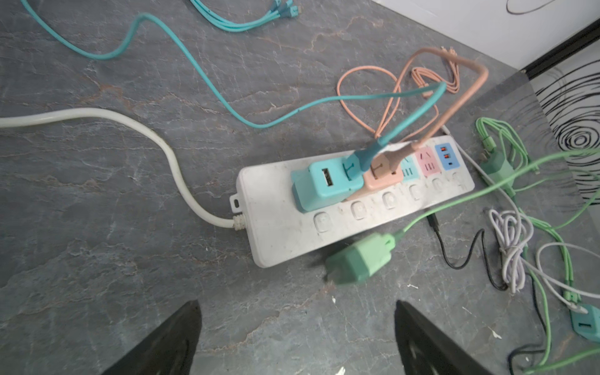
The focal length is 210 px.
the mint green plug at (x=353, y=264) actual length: 7.4cm
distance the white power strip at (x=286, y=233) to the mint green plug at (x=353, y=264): 6.1cm
